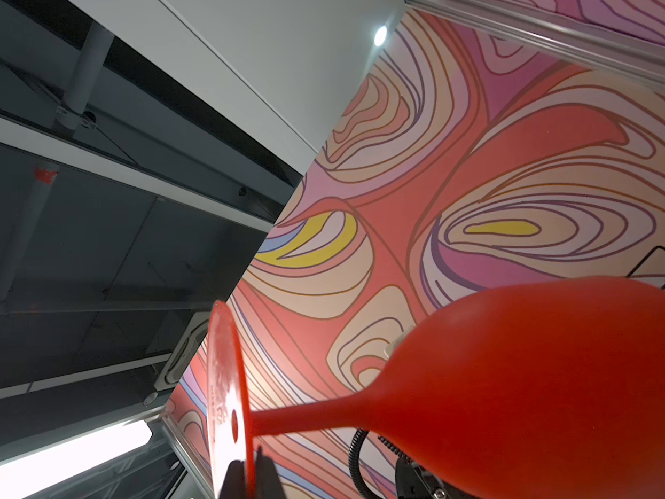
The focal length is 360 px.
Question: If you measured straight from the point at (x=389, y=215) to the point at (x=494, y=141) with a ruler, what would you get? I need it in millimeters. Reply in plain English.
Answer: Around 194 mm.

Question: is the point at (x=436, y=215) behind the point at (x=168, y=9) depth-wise
Return a boolean.
Answer: false

Question: Can you tell if the point at (x=516, y=106) is more than 400 mm away from the camera? Return a boolean.
Answer: true

Question: Has the point at (x=391, y=157) got more than 1500 mm of space between it and the camera? Return a boolean.
Answer: false

